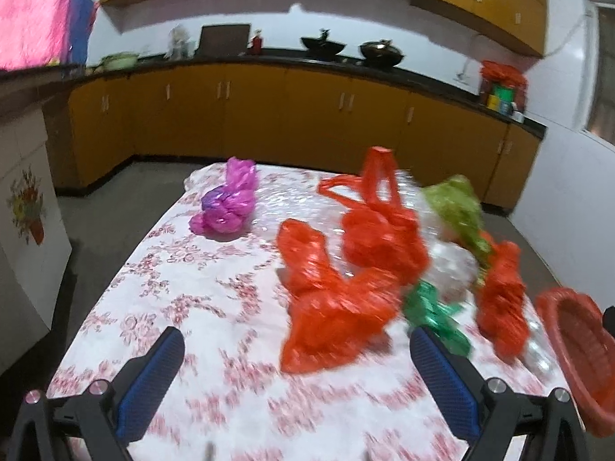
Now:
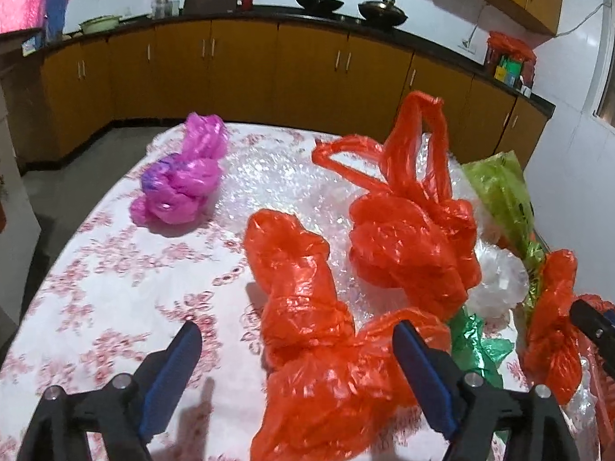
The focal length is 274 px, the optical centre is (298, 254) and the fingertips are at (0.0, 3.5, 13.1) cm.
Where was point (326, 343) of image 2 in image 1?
[325, 287]
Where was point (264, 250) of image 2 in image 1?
[288, 242]
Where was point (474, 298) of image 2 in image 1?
[431, 277]
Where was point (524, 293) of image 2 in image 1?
[472, 274]
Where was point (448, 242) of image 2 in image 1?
[399, 234]
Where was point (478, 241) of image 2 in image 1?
[431, 238]
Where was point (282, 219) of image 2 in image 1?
[299, 224]
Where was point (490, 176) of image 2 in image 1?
[443, 194]
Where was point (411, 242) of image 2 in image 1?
[376, 235]
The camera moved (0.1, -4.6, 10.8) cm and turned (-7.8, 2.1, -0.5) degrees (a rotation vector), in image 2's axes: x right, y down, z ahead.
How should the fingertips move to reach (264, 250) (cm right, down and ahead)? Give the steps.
Match in image 1: (288, 242)
Lens distortion: small
Without the rotation = (288, 242) rotated by (7.8, -2.1, 0.5) degrees = (278, 204)
Parallax in y = 204 - 250 = -46 px
Pixels from centre = 204 - 254 = -50 px
Depth = (focal length * move down - pixels from centre * move ahead) / parallax = (274 * (-4.6) - (-50) * 10.8) / (-46) = (-1260.4 - (-540)) / (-46) = -720.4 / (-46) = 15.7 cm
Right of the camera = (x - centre x) * depth / focal length = (264 - 298) * 15.7 / 274 = -1.9 cm
Down from the camera = (y - centre y) * depth / focal length = (250 - 254) * 15.7 / 274 = -0.2 cm
Offset = (right, down, depth) - fingertips = (-1.9, -0.2, 15.7) - (0.0, 3.5, 13.1) = (-1.9, -3.7, 2.6) cm
Between the fingers? no
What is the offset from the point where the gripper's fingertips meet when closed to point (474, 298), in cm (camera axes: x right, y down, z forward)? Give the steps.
Match in image 1: (431, 277)
Lens distortion: too large to triangulate
Depth by eye ~ 18.2 cm
Right of the camera ~ 13.9 cm
Down from the camera ~ 3.5 cm
Offset = (right, down, depth) - fingertips = (13.9, 3.5, 18.2) - (0.0, 3.5, 13.1) = (13.9, 0.0, 5.1) cm
Between the fingers? no
